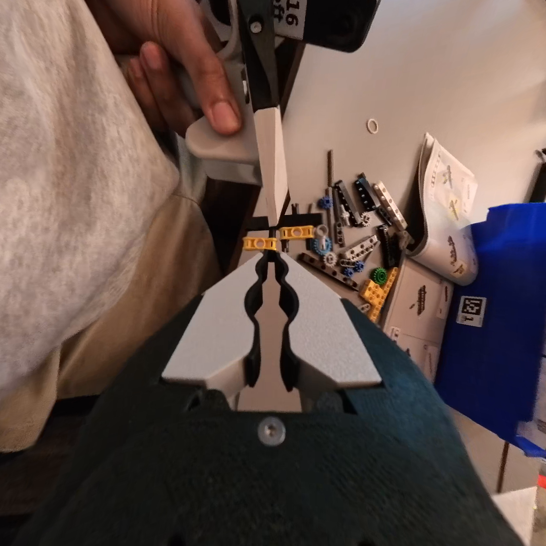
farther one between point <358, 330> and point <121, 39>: point <121, 39>
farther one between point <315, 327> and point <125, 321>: point <125, 321>
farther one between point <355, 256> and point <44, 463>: point <44, 463>
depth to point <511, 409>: 252 millimetres
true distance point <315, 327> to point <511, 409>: 328 millimetres
